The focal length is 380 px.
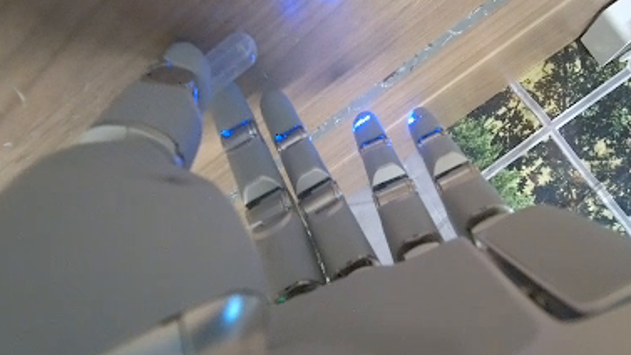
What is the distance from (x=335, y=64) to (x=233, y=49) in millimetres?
73

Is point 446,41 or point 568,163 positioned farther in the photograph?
point 568,163

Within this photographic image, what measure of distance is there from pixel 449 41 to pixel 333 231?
0.19 m

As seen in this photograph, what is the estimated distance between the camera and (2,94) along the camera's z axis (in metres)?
0.12

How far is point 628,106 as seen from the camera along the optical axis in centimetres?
41.7

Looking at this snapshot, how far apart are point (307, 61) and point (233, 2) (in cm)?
5.7

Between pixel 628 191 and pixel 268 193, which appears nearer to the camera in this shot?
pixel 268 193

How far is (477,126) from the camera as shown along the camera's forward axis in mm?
473

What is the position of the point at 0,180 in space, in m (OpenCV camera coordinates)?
(-0.113, 0.001, 0.148)

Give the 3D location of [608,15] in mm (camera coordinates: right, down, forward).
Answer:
(316, -160, 377)

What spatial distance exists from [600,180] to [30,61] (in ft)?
1.69

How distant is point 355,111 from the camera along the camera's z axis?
26.7cm

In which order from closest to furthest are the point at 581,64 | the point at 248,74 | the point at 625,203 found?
the point at 248,74
the point at 625,203
the point at 581,64

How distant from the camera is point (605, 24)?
0.39 m

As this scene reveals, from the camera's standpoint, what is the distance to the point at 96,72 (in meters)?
0.13

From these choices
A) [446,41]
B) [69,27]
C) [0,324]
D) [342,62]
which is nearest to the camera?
[0,324]

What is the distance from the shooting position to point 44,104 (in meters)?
0.13

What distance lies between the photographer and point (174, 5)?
12.0 centimetres

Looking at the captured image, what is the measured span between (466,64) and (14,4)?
29.3cm

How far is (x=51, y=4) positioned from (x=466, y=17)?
21.3 centimetres

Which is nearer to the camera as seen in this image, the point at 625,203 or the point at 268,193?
the point at 268,193

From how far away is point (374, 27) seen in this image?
18.6 centimetres

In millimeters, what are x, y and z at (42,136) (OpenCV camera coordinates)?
(-94, -13, 140)
